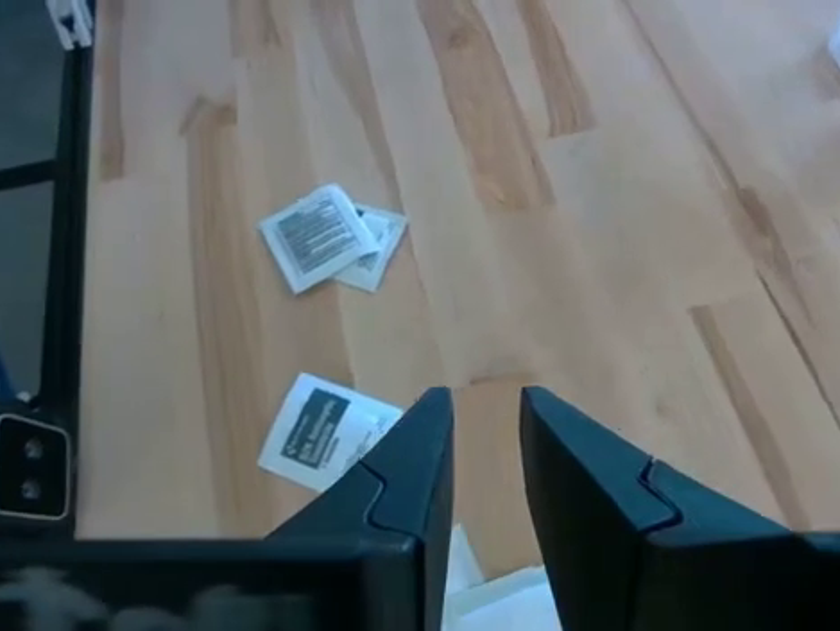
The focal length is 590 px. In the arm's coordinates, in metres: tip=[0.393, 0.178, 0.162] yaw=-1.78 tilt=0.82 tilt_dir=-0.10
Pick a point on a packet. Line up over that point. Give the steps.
Packet: at (498, 601)
Spot straight below the gripper: (511, 527)
Offset right in the image: about -0.006 m
Offset up in the image: about -0.030 m
Image right, in the arm's axes = (cos(yaw), sin(yaw)) = (cos(-1.78), sin(-1.78)) = (-0.208, -0.978)
Image up, in the arm's axes = (-sin(yaw), cos(yaw)) = (0.978, -0.208)
Move = offset right * image right + offset up * image up = -0.006 * (-0.208, -0.978) + (-0.030) * (0.978, -0.208) = (-0.028, 0.012) m
New position = tip + move = (0.393, 0.178) + (-0.028, 0.012) = (0.365, 0.190) m
Length of the move = sqrt((-0.028)^2 + 0.012^2) = 0.030 m
Lined up to begin with (within 0.02 m)? 0.030 >= 0.02, so no
